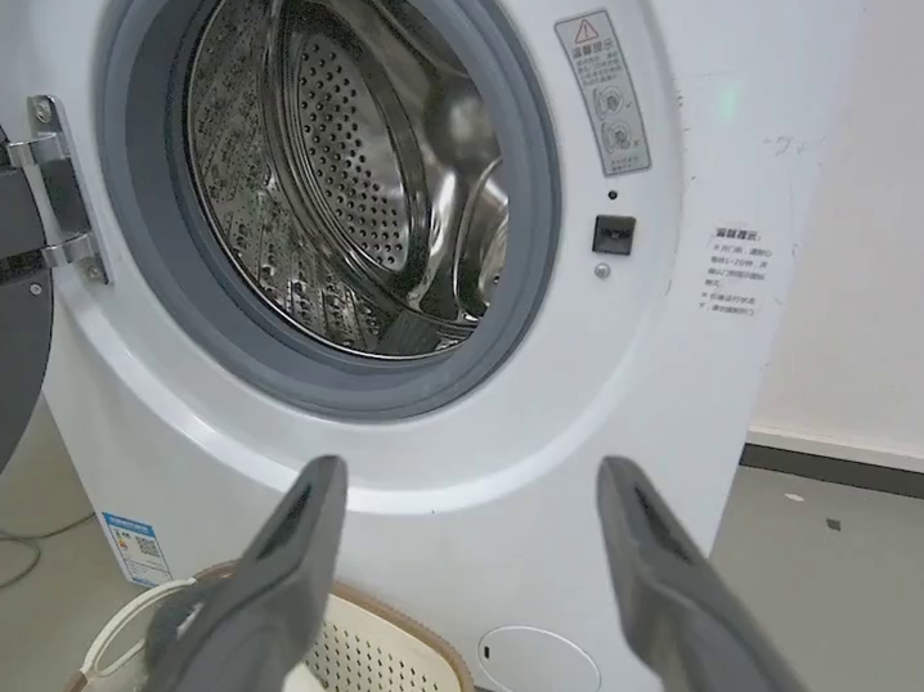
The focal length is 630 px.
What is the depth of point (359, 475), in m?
0.543
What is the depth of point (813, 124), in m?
0.293
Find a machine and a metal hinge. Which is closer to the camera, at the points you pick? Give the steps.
Machine: pixel (390, 218), depth ≈ 81.6 cm
Metal hinge: pixel (41, 153), depth ≈ 45.2 cm
Depths: 45.2 < 81.6
Closer to the camera: metal hinge
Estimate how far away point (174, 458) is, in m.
0.590
